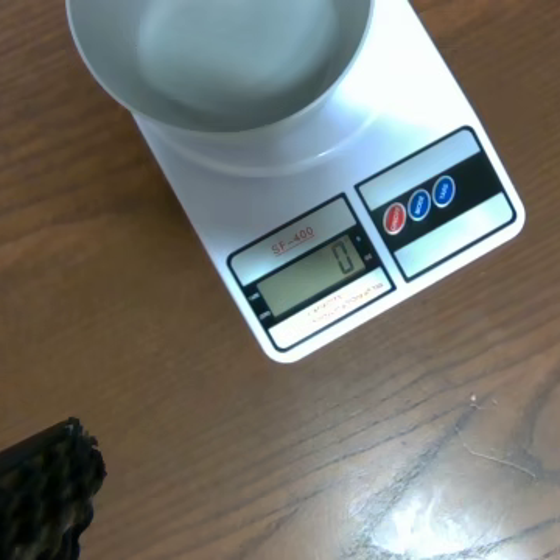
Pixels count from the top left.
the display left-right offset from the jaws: left: 5 mm
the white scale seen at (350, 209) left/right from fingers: right: 4 mm
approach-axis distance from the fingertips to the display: 158 mm
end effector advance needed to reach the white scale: 170 mm
